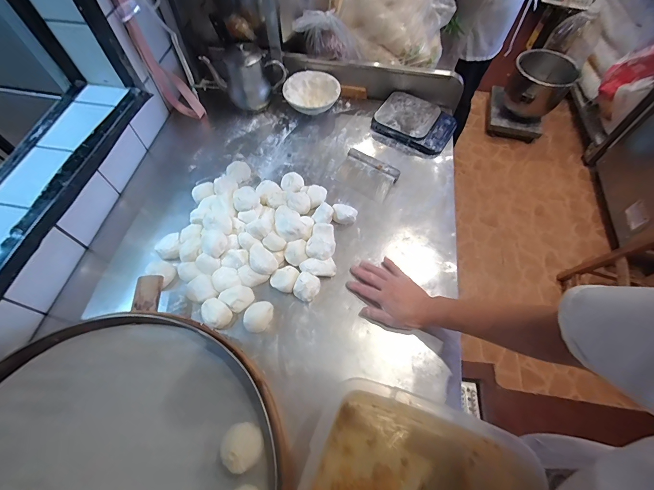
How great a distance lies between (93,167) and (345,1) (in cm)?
86.7

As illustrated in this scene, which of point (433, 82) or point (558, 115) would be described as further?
point (558, 115)

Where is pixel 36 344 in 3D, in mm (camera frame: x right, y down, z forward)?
(-477, 163, 511)

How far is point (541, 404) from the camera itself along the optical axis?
48.14 inches

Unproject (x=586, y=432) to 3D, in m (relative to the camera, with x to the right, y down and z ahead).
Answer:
(0.967, 0.701, 1.159)

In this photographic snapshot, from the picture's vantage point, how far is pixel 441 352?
0.587 m

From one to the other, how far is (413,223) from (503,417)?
41.06 inches

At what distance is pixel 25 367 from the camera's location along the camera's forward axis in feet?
1.652

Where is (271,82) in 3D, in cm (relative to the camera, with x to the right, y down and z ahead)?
(-16.0, -47.4, 90.5)

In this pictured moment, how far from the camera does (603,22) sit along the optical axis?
1.810 metres

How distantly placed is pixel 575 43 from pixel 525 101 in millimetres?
493

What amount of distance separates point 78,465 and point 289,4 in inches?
43.14

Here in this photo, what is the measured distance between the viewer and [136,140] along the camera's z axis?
79.0cm

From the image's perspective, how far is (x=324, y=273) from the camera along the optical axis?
0.635 m

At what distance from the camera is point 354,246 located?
69.1cm

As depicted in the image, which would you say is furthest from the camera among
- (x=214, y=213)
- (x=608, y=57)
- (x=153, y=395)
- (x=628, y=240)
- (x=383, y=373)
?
(x=608, y=57)

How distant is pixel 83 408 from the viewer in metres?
0.481

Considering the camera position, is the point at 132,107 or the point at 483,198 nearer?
the point at 132,107

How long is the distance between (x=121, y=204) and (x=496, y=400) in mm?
1491

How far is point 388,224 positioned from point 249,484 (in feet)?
1.759

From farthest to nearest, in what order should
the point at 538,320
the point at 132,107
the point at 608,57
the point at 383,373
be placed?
the point at 608,57, the point at 132,107, the point at 383,373, the point at 538,320

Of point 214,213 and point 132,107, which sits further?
point 132,107

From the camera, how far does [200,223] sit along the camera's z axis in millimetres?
683
